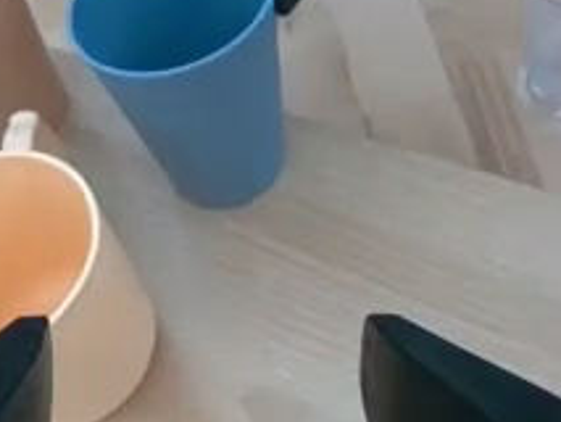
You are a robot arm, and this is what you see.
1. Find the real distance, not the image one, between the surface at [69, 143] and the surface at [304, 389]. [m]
0.179
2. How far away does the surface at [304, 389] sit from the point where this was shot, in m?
0.333
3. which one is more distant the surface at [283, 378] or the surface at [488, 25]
surface at [488, 25]
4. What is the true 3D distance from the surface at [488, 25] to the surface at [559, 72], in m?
0.075
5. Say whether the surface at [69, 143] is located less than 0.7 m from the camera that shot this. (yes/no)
yes
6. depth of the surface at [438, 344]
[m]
0.100
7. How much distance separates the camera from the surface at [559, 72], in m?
0.416
